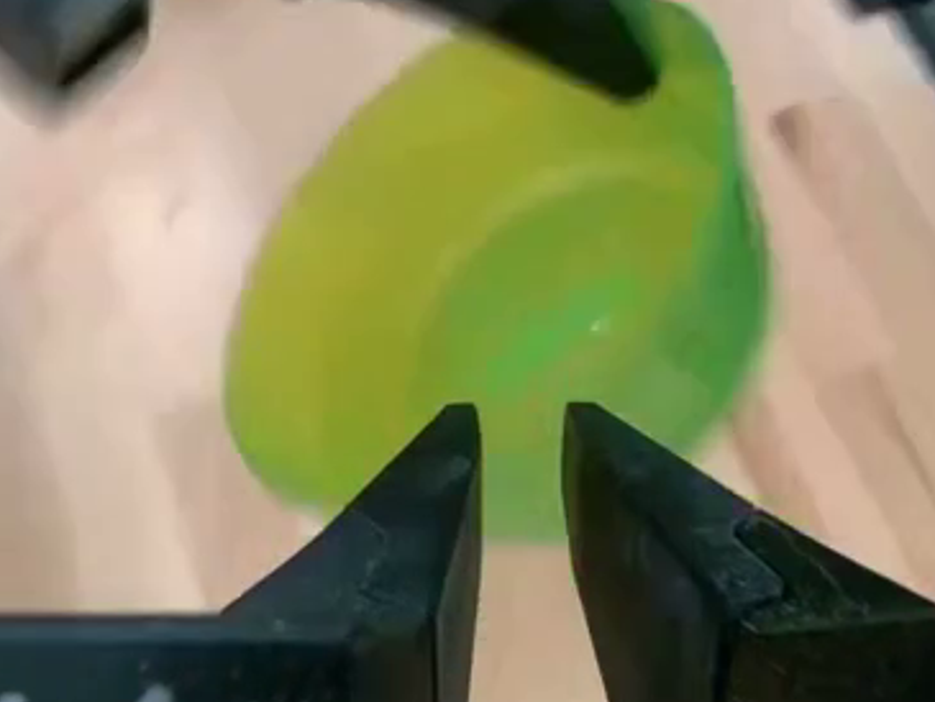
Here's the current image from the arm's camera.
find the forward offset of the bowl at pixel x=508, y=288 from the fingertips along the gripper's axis about 3.6 inches
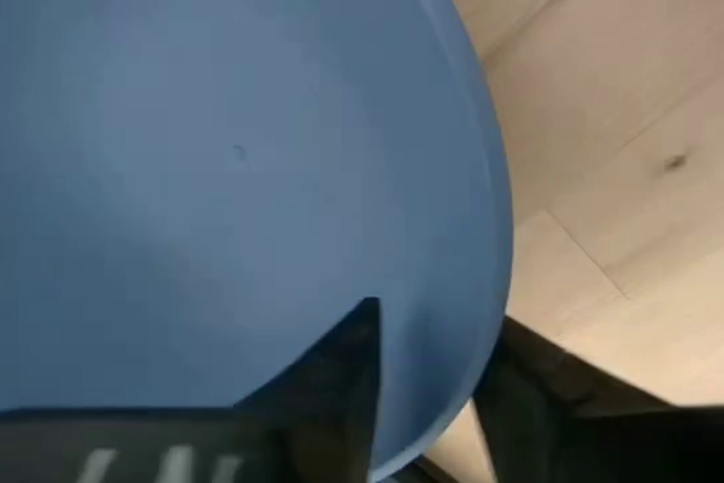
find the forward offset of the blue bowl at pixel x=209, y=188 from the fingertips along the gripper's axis about 2.2 inches
